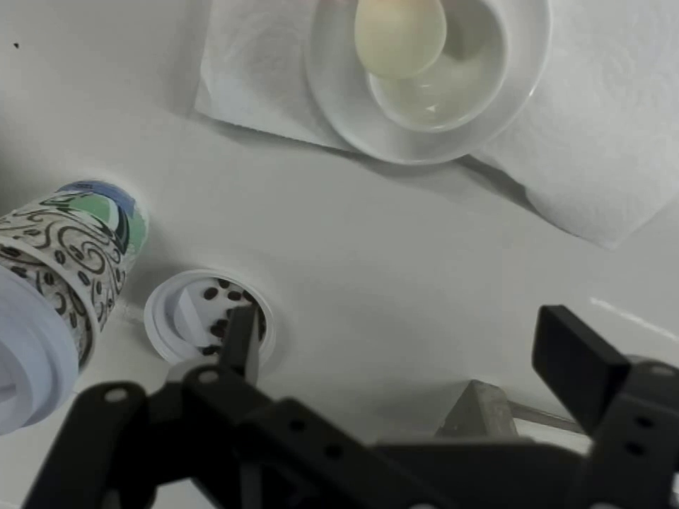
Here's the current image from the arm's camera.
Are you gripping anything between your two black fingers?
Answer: No, nothing is gripped
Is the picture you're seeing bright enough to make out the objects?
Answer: Yes, the scene is lit well enough to make out the objects, though the colours look muted.
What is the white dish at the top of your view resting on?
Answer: White paper napkins or towels
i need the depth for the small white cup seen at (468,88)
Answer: 26.4 centimetres
